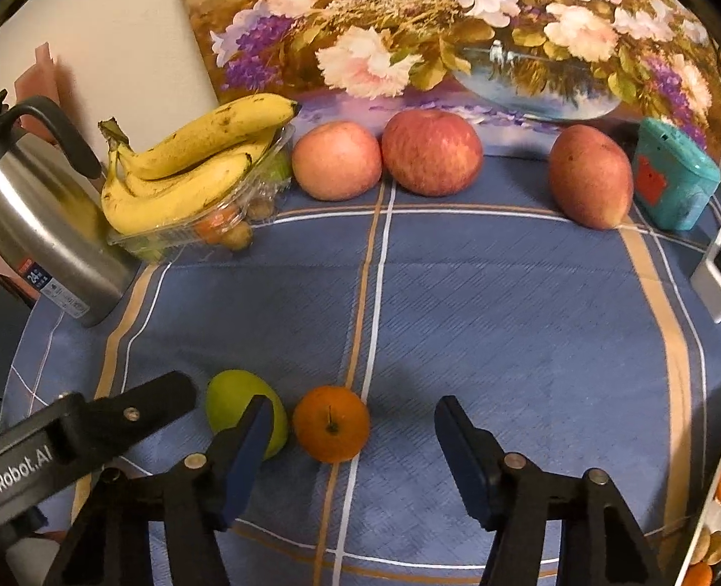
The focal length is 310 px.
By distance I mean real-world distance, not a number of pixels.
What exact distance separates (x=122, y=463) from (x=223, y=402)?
0.131m

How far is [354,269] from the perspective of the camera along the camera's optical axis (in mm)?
203

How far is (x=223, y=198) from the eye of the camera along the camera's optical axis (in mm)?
204

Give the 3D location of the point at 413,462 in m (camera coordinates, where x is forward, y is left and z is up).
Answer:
(0.131, -0.027, -0.081)

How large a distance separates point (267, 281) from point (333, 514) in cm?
15.8

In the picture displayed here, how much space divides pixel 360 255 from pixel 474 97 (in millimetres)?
182

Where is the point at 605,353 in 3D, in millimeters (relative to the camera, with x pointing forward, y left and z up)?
(135, -144, -31)

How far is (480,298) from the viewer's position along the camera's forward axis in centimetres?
17.3

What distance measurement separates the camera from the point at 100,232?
0.225 m

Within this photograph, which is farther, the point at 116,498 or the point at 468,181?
the point at 468,181

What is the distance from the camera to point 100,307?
23.6 cm

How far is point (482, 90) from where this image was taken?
21.2cm

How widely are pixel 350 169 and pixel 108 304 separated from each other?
27.6 centimetres

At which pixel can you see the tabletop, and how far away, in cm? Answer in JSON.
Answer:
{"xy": [503, 303], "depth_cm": 16.8}

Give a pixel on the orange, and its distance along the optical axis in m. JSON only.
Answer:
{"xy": [331, 423], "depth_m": 0.126}

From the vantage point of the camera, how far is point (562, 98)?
193 millimetres

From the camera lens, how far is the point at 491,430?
0.430 ft

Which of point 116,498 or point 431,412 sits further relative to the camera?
point 431,412

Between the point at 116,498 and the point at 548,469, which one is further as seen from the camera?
the point at 548,469
